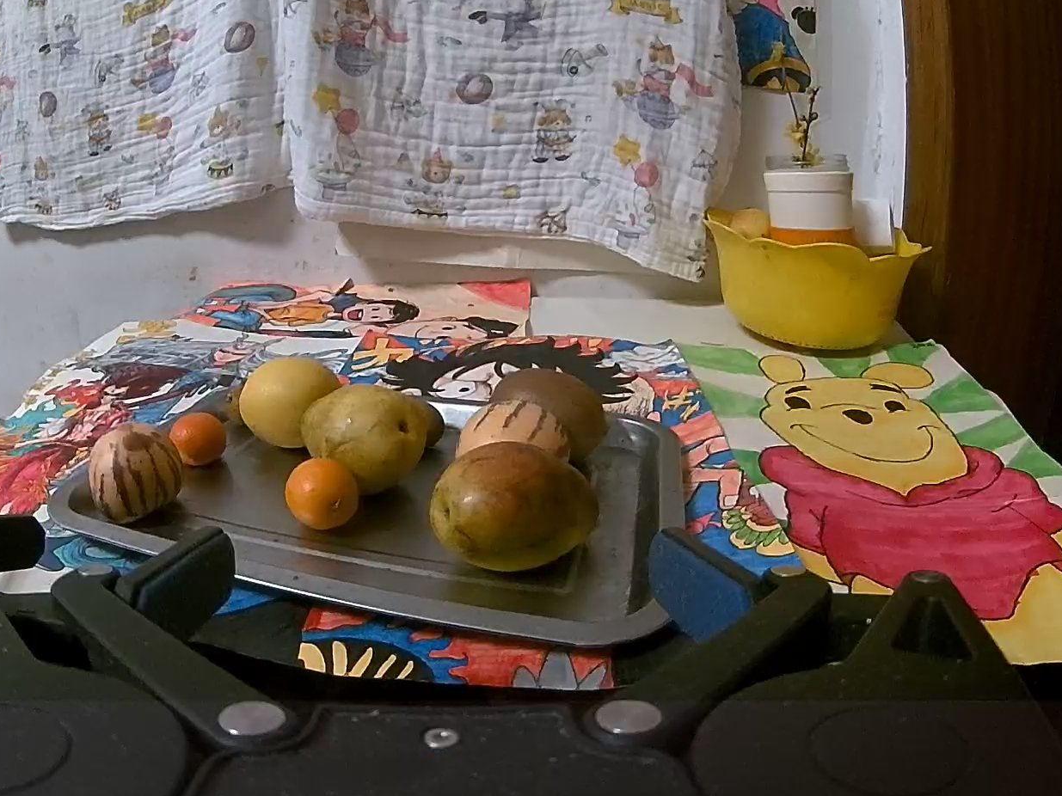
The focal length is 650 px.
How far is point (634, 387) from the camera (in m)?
0.448
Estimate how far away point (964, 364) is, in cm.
47.3
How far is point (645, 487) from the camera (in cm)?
30.6
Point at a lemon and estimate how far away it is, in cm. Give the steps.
Location: (291, 401)
Opposite edges: (259, 438), (308, 358)
Apparent size = √((308 − 259)² + (438 − 358)²) = 94 px
True size ≈ 5.5 cm
Distance = focal length × true size / apparent size = 650 × 5.5 / 94 = 38.0 cm
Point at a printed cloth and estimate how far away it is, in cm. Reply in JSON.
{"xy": [366, 2], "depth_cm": 56.5}
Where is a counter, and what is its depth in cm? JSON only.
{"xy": [616, 311], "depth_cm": 62.7}
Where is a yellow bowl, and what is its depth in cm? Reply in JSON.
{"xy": [813, 294], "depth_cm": 45.0}
